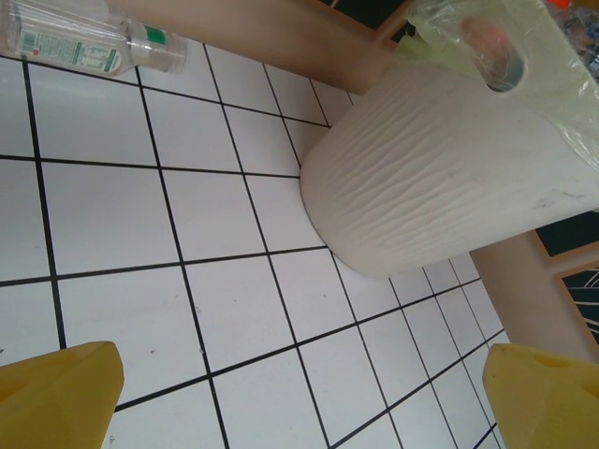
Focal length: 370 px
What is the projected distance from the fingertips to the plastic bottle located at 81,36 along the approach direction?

Around 28.9 cm

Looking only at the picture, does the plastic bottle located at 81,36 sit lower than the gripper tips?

No

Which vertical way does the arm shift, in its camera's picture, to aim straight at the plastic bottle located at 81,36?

Up

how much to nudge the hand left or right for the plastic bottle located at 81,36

Left by 19.1 cm

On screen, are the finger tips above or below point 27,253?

Below

